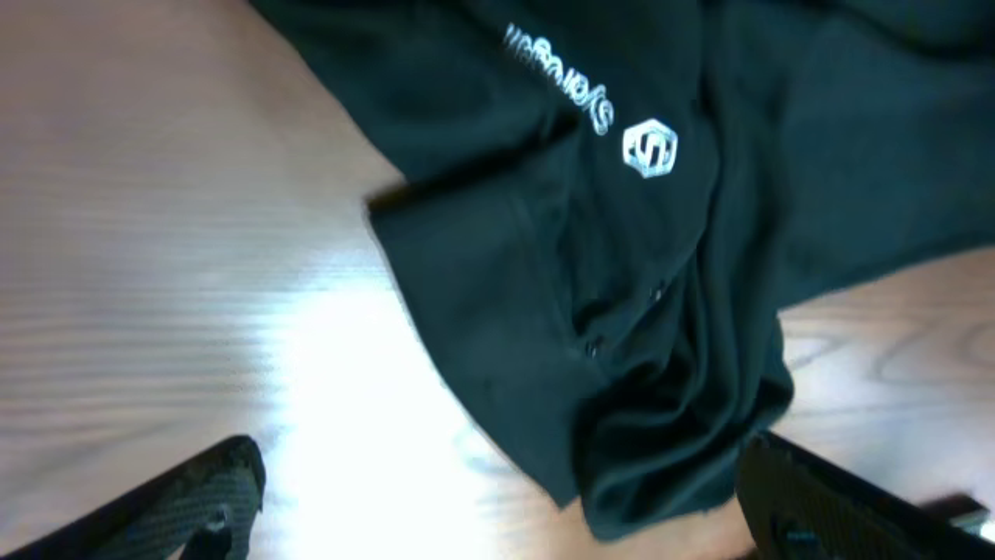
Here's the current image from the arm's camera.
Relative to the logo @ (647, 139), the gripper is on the left.
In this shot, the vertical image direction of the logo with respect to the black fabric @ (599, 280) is up.
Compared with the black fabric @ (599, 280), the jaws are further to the left in the image.
